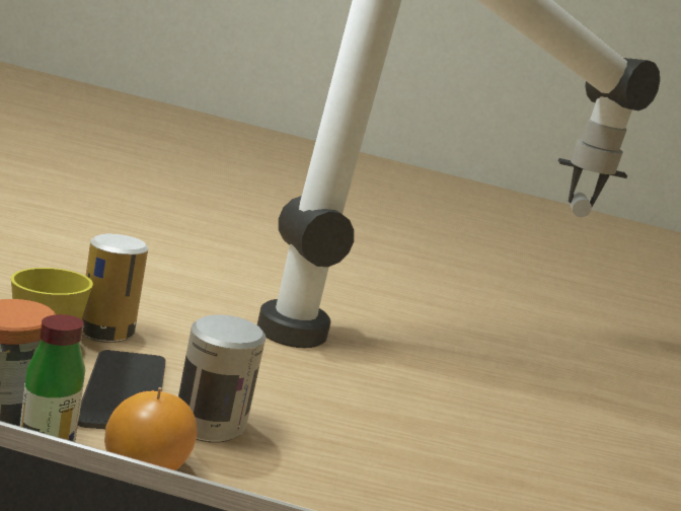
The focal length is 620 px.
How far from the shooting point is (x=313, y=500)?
1.895ft

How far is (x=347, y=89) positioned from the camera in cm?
82.0

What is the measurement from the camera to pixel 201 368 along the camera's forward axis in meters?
0.607

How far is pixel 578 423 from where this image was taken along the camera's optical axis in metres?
0.859

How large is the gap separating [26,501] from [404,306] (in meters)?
0.951

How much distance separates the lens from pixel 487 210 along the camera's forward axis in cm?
276.7

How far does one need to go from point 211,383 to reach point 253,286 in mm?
496

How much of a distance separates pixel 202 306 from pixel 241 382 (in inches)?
14.27

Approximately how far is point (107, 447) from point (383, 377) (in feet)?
1.354

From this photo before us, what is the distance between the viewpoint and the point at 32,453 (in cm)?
27.1

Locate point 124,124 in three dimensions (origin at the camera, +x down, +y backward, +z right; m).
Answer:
(-0.542, -2.629, -0.890)

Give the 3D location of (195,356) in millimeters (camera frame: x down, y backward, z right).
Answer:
(97, -610, -140)

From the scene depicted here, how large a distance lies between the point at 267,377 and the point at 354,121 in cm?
35.3

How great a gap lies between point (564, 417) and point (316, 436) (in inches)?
15.49

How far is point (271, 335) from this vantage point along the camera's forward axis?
89.1cm

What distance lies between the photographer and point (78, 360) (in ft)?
1.678

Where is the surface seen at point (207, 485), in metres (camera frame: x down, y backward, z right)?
(0.097, -0.266, -0.056)

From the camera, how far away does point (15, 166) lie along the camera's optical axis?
1518 mm
